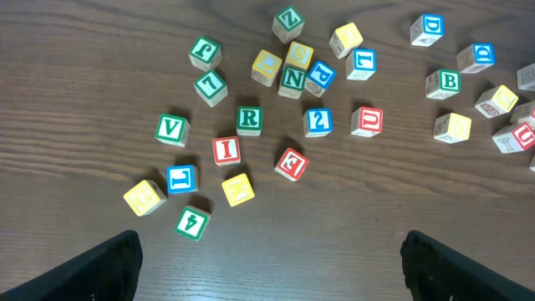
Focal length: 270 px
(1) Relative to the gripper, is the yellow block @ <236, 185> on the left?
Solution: yes
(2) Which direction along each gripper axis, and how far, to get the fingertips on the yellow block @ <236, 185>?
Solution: left: 1.5 inches, down: 4.0 inches, forward: 7.7 inches
